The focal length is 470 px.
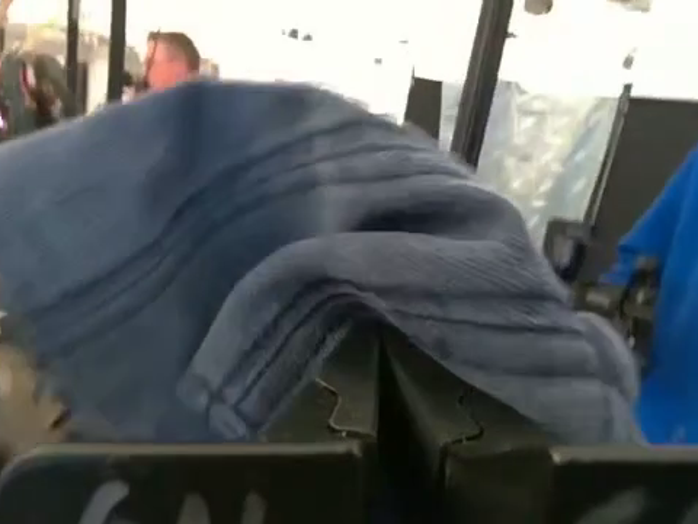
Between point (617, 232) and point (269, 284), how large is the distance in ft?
7.711

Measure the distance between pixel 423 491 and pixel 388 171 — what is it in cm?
7.8

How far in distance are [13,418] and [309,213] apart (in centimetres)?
197.4

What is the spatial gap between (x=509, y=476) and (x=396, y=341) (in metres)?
0.048

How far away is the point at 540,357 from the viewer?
109mm

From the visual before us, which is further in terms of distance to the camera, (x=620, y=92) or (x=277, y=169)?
(x=620, y=92)

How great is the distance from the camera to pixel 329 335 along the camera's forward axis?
0.105 meters

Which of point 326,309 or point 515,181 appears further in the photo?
point 515,181

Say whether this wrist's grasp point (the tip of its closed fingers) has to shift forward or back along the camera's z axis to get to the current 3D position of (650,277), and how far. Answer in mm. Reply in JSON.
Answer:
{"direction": "forward", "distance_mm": 576}

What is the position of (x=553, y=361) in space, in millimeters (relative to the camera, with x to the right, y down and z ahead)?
(47, 23, 109)

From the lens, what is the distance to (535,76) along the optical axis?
234.3 centimetres

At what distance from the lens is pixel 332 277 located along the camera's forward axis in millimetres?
105

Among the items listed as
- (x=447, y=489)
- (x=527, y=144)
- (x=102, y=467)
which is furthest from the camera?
(x=527, y=144)

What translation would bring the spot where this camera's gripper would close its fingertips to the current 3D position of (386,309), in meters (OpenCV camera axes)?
(0.000, -0.010, -0.005)

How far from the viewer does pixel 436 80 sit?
8.210 feet

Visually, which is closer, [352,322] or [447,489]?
[447,489]

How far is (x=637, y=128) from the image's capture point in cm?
204.7

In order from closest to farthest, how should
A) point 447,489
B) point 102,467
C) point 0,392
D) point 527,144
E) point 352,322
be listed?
point 102,467, point 447,489, point 352,322, point 0,392, point 527,144

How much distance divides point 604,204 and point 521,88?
2.320ft

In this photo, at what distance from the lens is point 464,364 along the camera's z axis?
0.106 metres

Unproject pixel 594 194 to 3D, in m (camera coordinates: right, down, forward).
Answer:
(1.125, -0.311, 2.173)

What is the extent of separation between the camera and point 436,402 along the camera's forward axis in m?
0.070

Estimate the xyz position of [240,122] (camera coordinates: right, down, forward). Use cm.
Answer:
(-2.9, -3.7, 12.4)

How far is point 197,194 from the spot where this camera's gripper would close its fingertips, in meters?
0.062

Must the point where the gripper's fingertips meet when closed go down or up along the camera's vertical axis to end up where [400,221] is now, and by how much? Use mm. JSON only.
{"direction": "up", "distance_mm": 30}

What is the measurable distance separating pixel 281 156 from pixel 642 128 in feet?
7.758

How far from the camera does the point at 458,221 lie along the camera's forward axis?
0.120 meters
